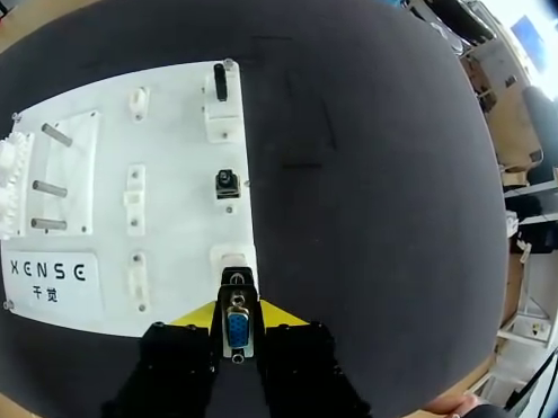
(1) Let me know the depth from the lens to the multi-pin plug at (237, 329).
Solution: About 0.094 meters
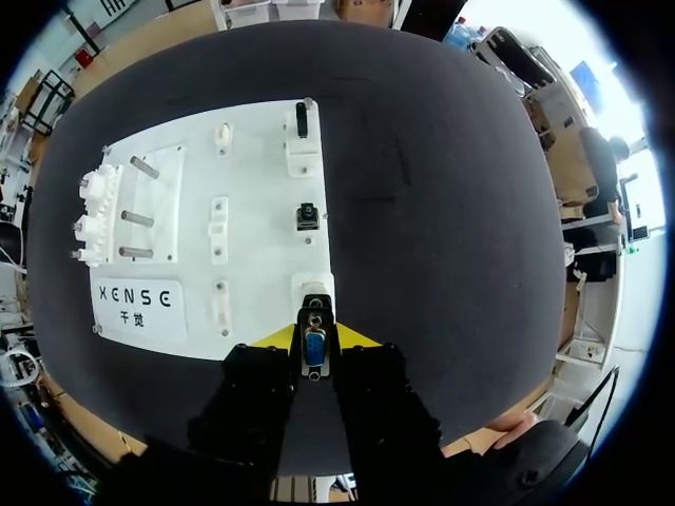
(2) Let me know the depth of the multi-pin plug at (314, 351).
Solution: About 0.096 meters
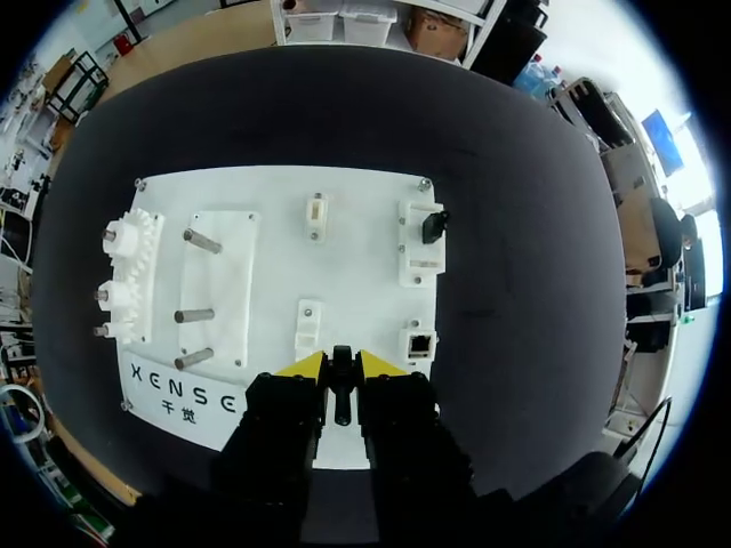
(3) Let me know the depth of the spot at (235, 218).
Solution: About 0.167 meters
